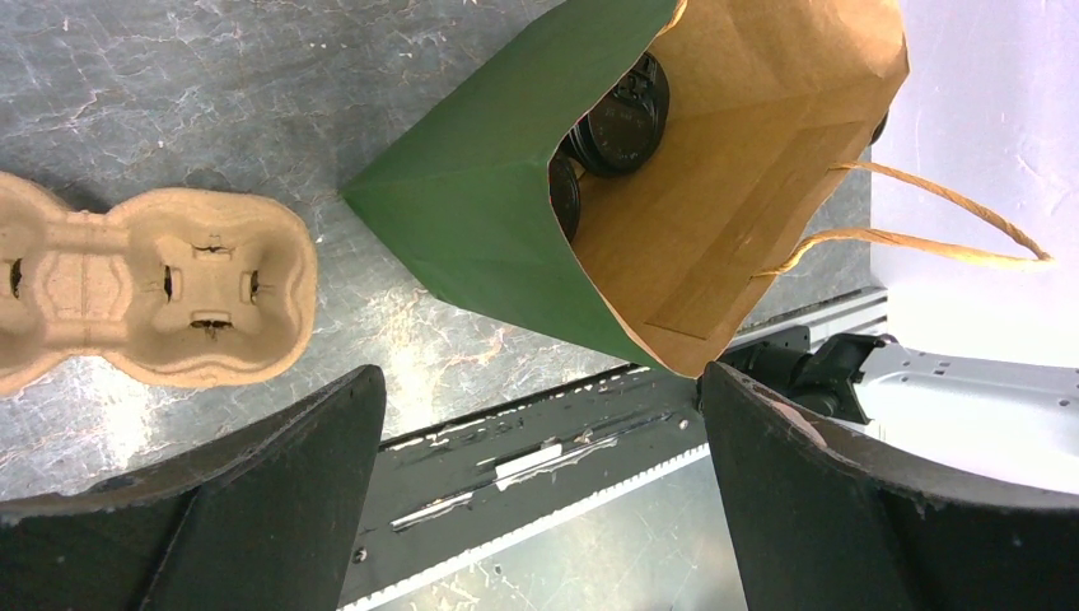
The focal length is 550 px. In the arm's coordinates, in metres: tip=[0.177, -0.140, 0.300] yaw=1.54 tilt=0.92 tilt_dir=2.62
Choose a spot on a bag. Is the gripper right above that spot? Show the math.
Bag: at (784, 69)
Going straight down, the gripper lands at: (328, 299)
Offset right in the image ≈ 0.222 m
Offset up in the image ≈ 0.140 m
Image right, in the arm's axes = (cos(yaw), sin(yaw)) = (cos(1.54), sin(1.54)) = (0.031, 1.000)
Image up, in the arm's axes = (-sin(yaw), cos(yaw)) = (-1.000, 0.031)
Move = offset right * image right + offset up * image up = 0.222 * (0.031, 1.000) + 0.140 * (-1.000, 0.031) = (-0.133, 0.226) m
New position = tip + move = (0.177, -0.140) + (-0.133, 0.226) = (0.044, 0.086) m
Distance to move = sqrt((-0.133)^2 + 0.226^2) = 0.262 m
Lined up (within 0.02 m)? 0.262 >= 0.02, so no
